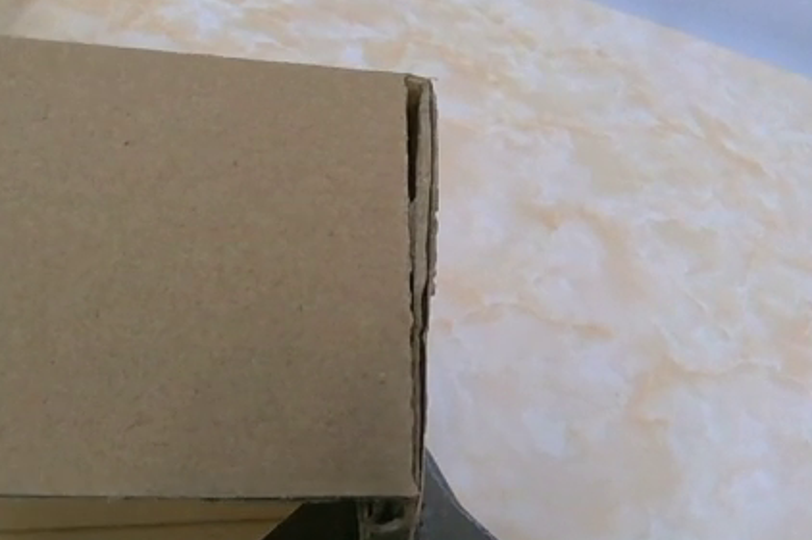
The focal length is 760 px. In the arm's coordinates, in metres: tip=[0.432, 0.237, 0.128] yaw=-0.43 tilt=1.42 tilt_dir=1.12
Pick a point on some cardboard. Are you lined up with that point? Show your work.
Cardboard: at (93, 271)
Where the gripper would land if lowered straight down: (388, 458)
Gap right in the picture ≈ -0.040 m
Gap up in the picture ≈ -0.011 m, ignoring height (the point only appears above the landing spot because of the viewpoint)
Picture right, in the arm's axes = (cos(yaw), sin(yaw)) = (cos(-0.43), sin(-0.43)) = (0.909, -0.417)
Picture up, in the arm's axes = (-sin(yaw), cos(yaw)) = (0.417, 0.909)
Move = gap right · picture right + gap up · picture up = -0.040 · (0.909, -0.417) + (-0.011) · (0.417, 0.909) = (-0.041, 0.007) m
New position = tip + move = (0.432, 0.237) + (-0.041, 0.007) = (0.391, 0.244) m
Distance to move = √((-0.041)² + 0.007²) = 0.042 m
Lined up (within 0.02 m)? 0.042 ≥ 0.02, so no
